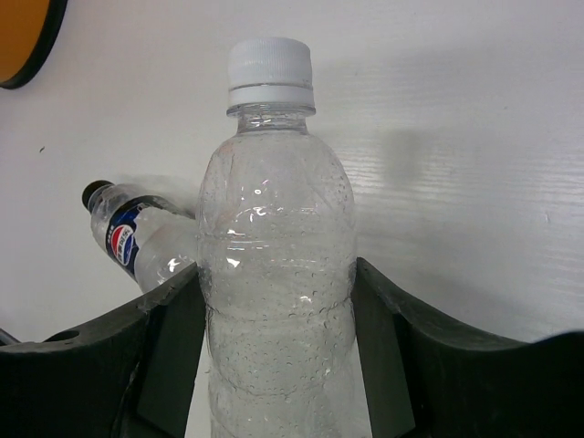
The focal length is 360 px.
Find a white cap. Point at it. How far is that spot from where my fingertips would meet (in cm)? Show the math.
Where the fingertips would meet: at (281, 268), depth ≈ 14.9 cm
White cap: at (270, 68), depth ≈ 11.7 cm
Ahead = object depth - fingertip depth = 11.7 - 14.9 = -3.2 cm
Right of the fingertips ≈ -0.2 cm
Down from the fingertips ≈ -6.9 cm
Straight-line distance = √(ahead² + right² + down²) = √((-3.2)² + (-0.2)² + (-6.9)²) = 7.6 cm
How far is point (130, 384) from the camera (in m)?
0.077
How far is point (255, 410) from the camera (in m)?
0.126
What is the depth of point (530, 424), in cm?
4.2
